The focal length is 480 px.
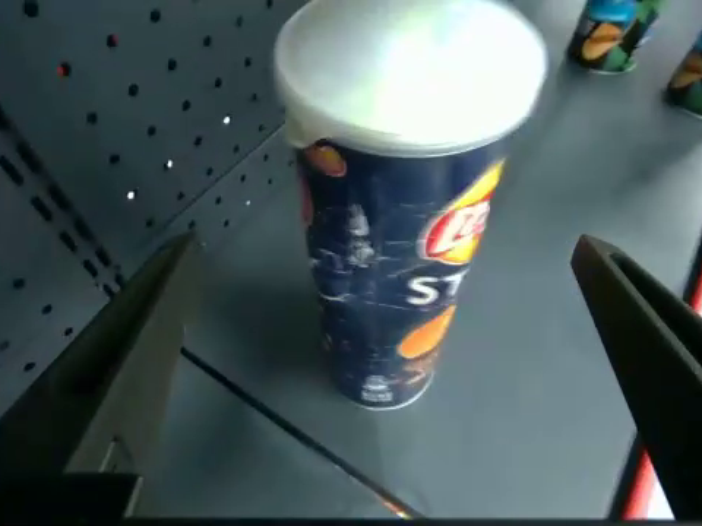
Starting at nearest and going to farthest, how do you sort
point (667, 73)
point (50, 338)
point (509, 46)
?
1. point (509, 46)
2. point (50, 338)
3. point (667, 73)

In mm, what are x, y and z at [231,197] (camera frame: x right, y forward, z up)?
(-83, 337, 44)

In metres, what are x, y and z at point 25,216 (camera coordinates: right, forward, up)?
(-0.148, 0.222, 0.021)

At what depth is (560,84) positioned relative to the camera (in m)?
0.459

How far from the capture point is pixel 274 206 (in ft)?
1.218

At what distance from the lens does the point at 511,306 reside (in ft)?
1.031

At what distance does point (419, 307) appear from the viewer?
0.599 ft

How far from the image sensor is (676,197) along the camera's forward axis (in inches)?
14.47

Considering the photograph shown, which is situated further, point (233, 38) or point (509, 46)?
point (233, 38)

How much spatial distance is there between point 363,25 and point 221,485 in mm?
234

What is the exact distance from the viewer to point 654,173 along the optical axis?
384 mm

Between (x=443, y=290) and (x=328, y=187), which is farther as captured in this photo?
(x=443, y=290)

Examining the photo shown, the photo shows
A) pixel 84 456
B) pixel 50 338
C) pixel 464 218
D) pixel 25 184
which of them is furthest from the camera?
pixel 50 338

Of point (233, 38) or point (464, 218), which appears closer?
point (464, 218)

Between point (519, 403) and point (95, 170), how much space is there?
0.259m

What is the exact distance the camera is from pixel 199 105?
0.278 m

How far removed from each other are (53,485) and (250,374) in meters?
0.233

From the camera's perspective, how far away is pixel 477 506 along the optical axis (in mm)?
245

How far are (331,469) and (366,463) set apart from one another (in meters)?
0.019

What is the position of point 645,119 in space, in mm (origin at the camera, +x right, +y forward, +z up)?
(258, 424, 126)

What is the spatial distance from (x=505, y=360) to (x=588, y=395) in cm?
4.9

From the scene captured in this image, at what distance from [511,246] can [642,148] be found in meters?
0.164

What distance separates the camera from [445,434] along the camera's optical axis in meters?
0.267
